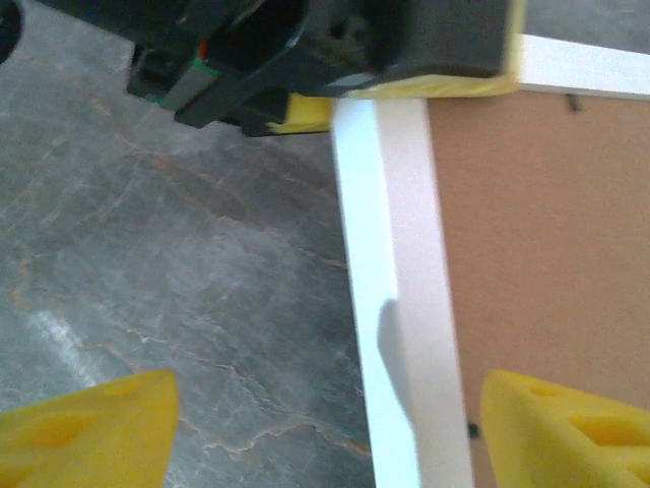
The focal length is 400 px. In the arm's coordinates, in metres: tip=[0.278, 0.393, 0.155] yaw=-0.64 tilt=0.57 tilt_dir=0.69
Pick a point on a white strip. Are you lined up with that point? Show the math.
White strip: pixel (559, 66)
Going straight down, the gripper lands at: (293, 326)
Gap right in the picture ≈ 0.093 m
Gap up in the picture ≈ 0.105 m
Picture right, in the arm's axes = (cos(yaw), sin(yaw)) = (cos(-0.64), sin(-0.64)) = (0.802, -0.597)
Picture up, in the arm's axes = (-sin(yaw), cos(yaw)) = (0.597, 0.802)
Move = gap right · picture right + gap up · picture up = 0.093 · (0.802, -0.597) + 0.105 · (0.597, 0.802) = (0.137, 0.029) m
New position = tip + move = (0.278, 0.393) + (0.137, 0.029) = (0.415, 0.422) m
Distance to move = √(0.137² + 0.029²) = 0.140 m
Lined up (within 0.02 m)? 0.140 ≥ 0.02, so no
